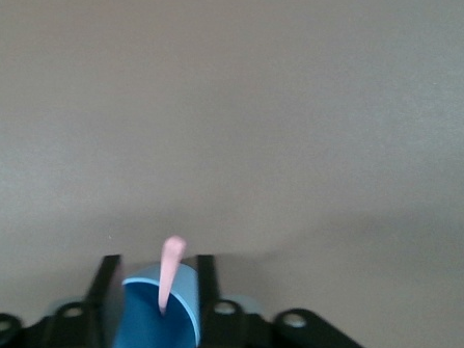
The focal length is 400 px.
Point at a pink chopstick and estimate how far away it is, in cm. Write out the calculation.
Location: (167, 274)
Endpoints: (158, 301), (177, 236)
Size in the image = sqrt((177 - 158)**2 + (301 - 236)**2) = 68 px
True size ~ 4.3 cm
Distance = focal length * true size / size in the image = 400 * 4.3 / 68 = 25.3 cm
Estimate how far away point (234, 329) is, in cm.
10.6
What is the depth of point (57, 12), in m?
0.42
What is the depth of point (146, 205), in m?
0.39
